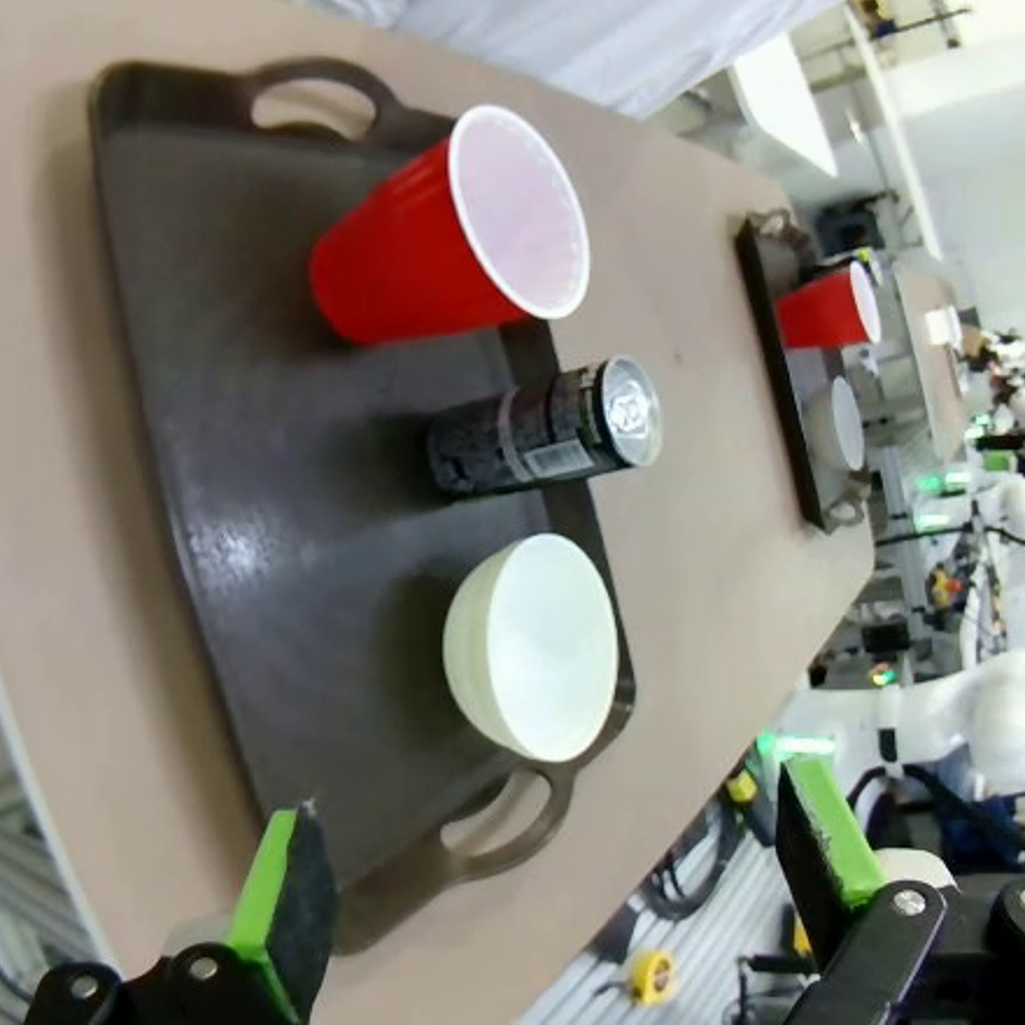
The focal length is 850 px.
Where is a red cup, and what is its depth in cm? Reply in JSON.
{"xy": [471, 243], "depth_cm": 32.4}
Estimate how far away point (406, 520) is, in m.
0.417
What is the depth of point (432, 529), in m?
0.433
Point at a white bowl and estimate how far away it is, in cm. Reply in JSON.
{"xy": [532, 630], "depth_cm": 40.4}
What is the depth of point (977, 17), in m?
3.303
